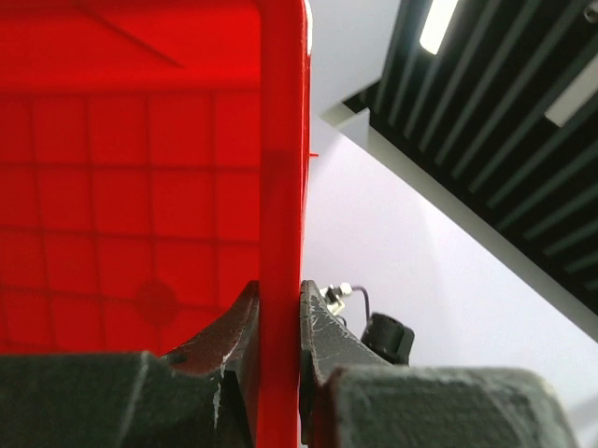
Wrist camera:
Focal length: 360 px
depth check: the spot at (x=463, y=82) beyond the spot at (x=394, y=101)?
Nope.
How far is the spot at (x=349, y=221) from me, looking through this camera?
That's 1009 millimeters.
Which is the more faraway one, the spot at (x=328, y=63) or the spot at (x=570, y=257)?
The spot at (x=570, y=257) is more distant.
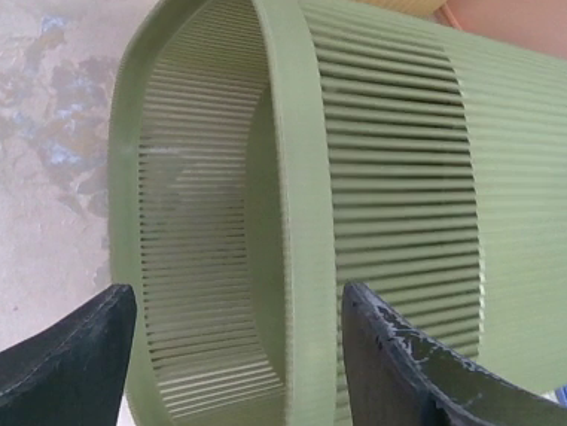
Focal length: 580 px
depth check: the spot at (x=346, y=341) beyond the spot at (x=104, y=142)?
Nope.
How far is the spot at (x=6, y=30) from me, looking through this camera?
That's 403 millimeters.
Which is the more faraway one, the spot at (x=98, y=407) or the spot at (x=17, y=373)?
The spot at (x=98, y=407) is more distant.
